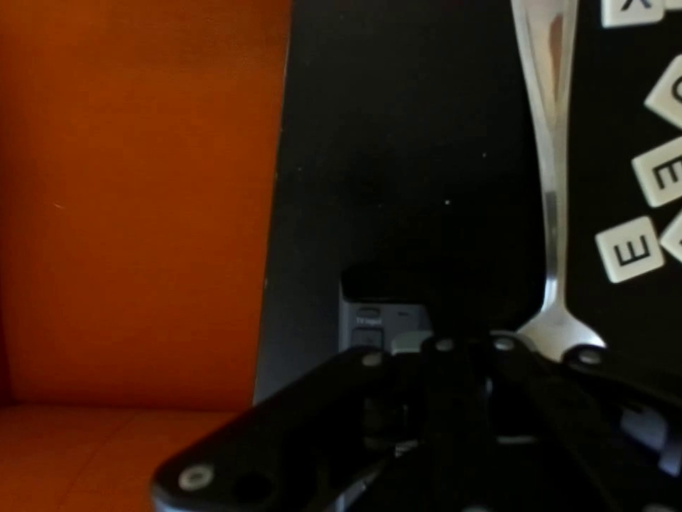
**Need depth of the metal spoon at (552, 163) from the camera. Use mm. Digits only.**
178

**Need depth of the point at (609, 340) from the camera. Use mm. Digits only.**
188

**Need depth of the point at (12, 221) from the camera. Use mm. Digits only.**
652

**Need depth of the point at (505, 156) from the camera. Use mm. Digits only.**
183

**Need depth of the point at (315, 84) from the camera. Use mm. Digits only.**
185

**Need depth of the point at (407, 130) from the camera. Use mm. Digits only.**
185

